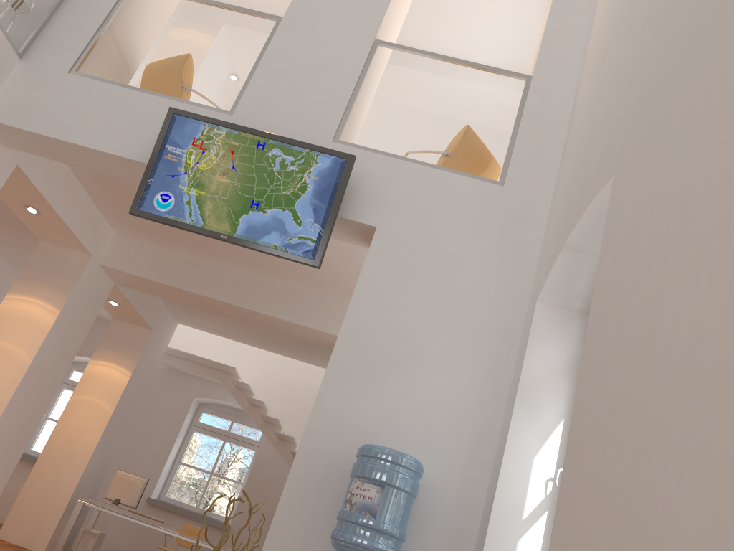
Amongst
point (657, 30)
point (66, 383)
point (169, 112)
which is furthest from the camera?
point (66, 383)

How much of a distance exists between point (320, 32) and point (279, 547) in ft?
12.8

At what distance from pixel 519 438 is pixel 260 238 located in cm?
208

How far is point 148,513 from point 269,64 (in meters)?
7.39

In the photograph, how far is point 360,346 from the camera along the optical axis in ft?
13.2

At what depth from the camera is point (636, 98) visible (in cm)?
267

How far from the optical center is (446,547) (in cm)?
352

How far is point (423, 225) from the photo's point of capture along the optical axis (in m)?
4.42

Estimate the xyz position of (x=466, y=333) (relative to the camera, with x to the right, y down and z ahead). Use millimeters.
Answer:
(641, 374, 4074)

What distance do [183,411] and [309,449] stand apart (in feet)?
23.4

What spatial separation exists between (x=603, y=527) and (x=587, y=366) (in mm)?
708

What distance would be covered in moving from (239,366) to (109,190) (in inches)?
197

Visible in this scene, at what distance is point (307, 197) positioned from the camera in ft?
14.2

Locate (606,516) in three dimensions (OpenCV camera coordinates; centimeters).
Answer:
(60, 61, 161)

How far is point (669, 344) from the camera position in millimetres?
1509

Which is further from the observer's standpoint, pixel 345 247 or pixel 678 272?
pixel 345 247

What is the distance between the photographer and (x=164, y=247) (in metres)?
7.09

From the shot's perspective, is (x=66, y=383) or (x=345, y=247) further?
(x=66, y=383)

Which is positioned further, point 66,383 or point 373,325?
point 66,383

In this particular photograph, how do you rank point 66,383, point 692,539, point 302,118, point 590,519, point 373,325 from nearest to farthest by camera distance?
point 692,539 < point 590,519 < point 373,325 < point 302,118 < point 66,383

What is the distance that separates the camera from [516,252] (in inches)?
171

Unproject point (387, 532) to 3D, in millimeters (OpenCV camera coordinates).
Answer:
(102, 1277, 3160)

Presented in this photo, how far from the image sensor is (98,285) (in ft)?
23.4
